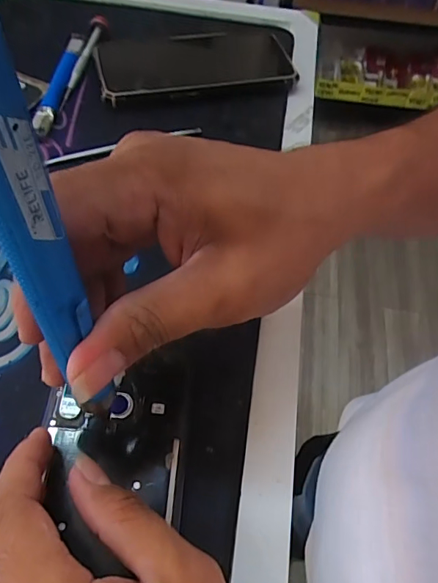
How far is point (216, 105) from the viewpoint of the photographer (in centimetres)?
38.6

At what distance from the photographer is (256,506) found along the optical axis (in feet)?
0.732

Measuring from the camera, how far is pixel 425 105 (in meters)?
1.915

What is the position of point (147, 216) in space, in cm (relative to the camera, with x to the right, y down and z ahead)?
(-2.4, -2.6, 16.0)

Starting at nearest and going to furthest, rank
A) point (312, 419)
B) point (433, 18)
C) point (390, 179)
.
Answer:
point (390, 179) < point (312, 419) < point (433, 18)

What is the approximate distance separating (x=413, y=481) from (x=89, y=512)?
0.158 m

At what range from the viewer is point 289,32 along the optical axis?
0.474m

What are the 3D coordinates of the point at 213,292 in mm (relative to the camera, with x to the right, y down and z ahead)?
(-2, 1, 164)

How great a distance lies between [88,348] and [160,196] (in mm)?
57

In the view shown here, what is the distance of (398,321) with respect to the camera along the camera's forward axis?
134.2cm

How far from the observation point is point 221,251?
0.167 metres

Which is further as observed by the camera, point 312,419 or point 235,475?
point 312,419

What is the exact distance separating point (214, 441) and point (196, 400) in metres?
0.023

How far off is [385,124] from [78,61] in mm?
1950

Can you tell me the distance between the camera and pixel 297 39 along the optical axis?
0.471 meters

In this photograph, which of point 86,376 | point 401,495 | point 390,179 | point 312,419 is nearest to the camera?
point 86,376

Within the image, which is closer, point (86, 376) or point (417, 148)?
point (86, 376)

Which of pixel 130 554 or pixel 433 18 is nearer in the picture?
pixel 130 554

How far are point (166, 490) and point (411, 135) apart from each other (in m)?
0.202

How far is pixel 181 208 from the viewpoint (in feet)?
0.528

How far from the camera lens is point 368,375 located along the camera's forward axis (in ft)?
4.541

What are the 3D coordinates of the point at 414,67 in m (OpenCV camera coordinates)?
(0.760, -0.873, 1.899)
